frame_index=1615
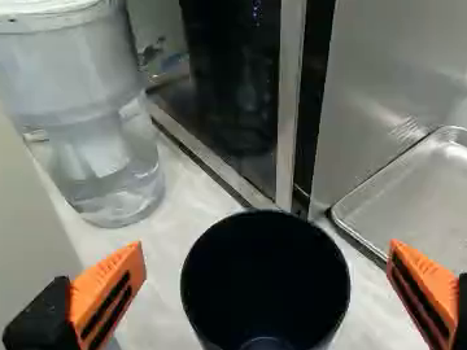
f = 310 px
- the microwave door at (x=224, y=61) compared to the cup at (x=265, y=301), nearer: cup
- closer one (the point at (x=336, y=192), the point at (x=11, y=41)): point at (x=11, y=41)
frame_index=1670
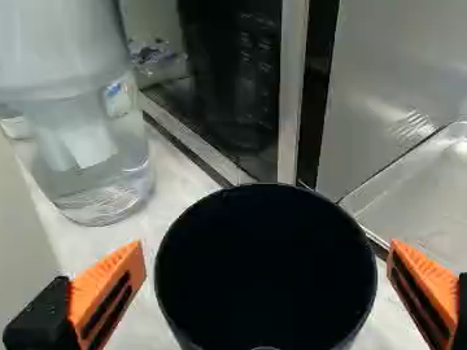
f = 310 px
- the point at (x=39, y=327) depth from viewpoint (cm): 11.1
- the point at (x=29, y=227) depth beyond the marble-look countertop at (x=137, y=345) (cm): 50.4
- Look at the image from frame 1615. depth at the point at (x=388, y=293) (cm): 30.2
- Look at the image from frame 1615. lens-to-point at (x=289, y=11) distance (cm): 20.0
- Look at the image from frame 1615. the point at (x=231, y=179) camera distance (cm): 39.5
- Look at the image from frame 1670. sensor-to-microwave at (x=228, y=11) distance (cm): 24.2
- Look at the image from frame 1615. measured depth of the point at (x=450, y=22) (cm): 31.3
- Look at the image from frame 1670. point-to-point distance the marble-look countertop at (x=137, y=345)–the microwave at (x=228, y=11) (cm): 28.5
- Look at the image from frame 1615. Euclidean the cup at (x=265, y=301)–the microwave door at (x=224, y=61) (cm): 21.6
